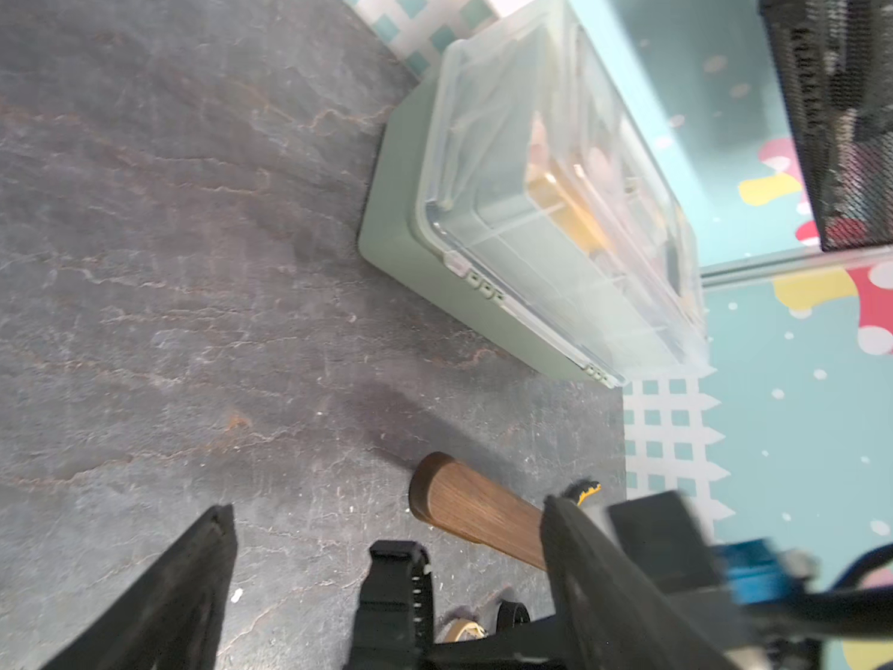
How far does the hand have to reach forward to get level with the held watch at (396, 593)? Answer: 0.056 metres
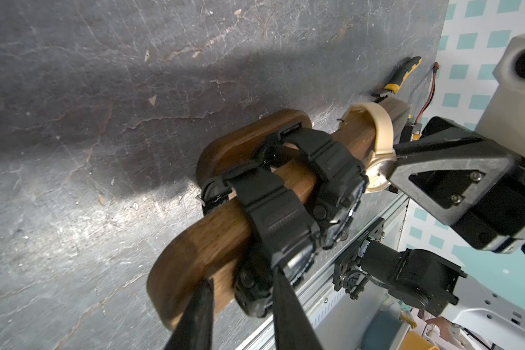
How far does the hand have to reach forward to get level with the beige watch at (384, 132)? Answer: 0.103 metres
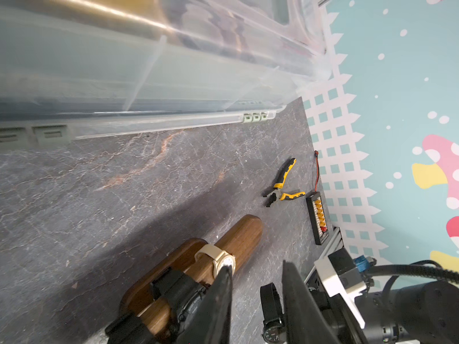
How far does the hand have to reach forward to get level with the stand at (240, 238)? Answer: 0.139 metres
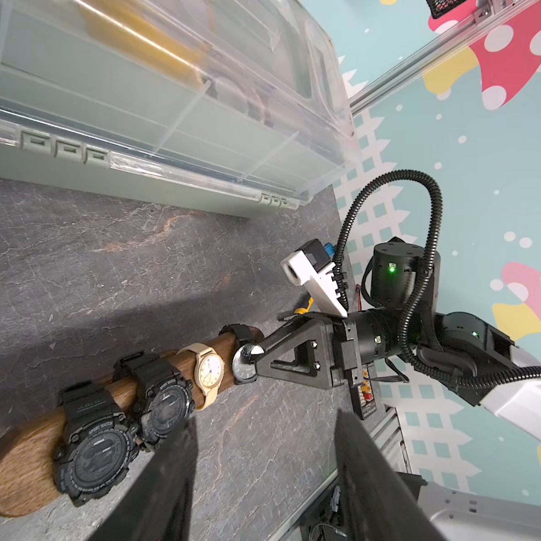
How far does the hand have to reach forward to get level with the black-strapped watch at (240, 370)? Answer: 0.174 metres
